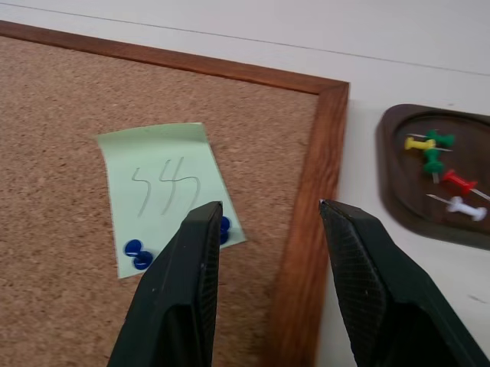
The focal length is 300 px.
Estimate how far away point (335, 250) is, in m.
0.088
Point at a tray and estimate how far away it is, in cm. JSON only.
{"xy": [440, 183], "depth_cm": 14.7}
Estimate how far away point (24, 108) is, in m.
0.172
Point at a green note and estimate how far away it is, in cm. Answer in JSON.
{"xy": [166, 191], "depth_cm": 13.9}
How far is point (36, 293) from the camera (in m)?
0.109
